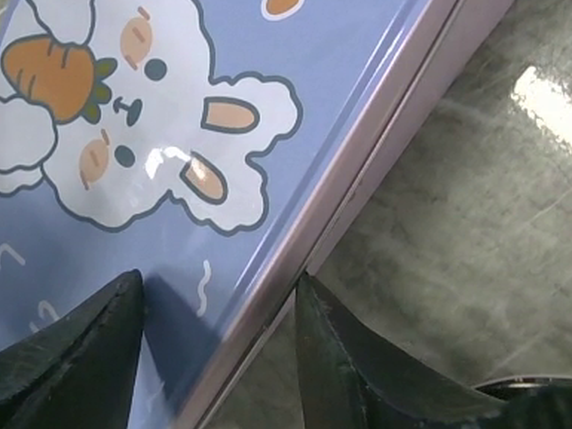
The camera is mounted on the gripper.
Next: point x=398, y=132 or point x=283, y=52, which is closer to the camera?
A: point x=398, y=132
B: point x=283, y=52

B

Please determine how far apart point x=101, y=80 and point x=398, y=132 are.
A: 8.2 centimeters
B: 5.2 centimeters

A

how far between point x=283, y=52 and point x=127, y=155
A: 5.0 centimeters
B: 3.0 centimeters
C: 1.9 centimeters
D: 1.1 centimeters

A

